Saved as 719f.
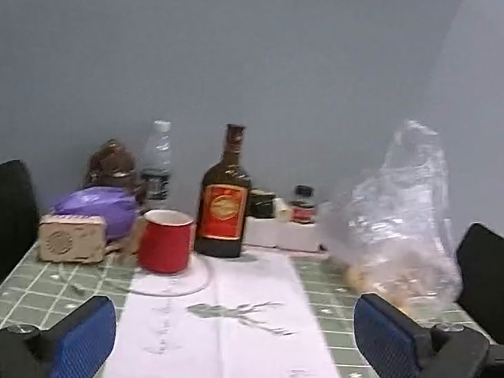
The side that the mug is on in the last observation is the left.
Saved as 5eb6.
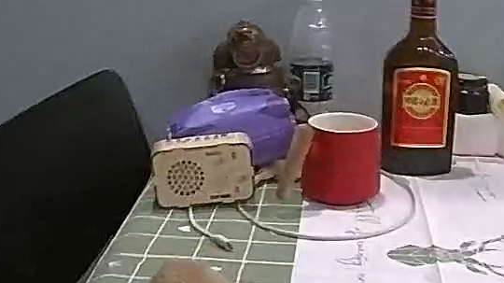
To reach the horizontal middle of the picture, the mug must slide left.
